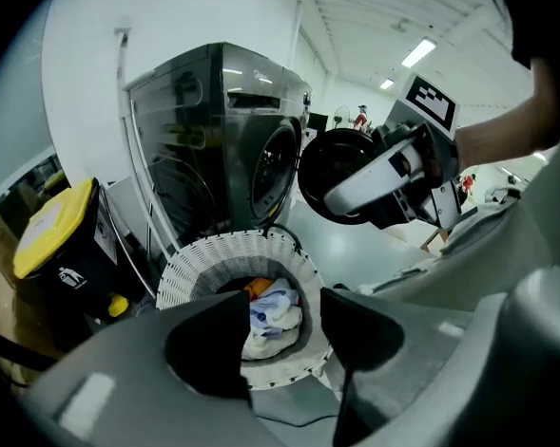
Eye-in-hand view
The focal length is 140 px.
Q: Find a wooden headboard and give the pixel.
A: No wooden headboard visible
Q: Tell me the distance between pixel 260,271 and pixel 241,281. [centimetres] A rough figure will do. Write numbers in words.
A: Nine centimetres
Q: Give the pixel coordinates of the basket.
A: 196,270
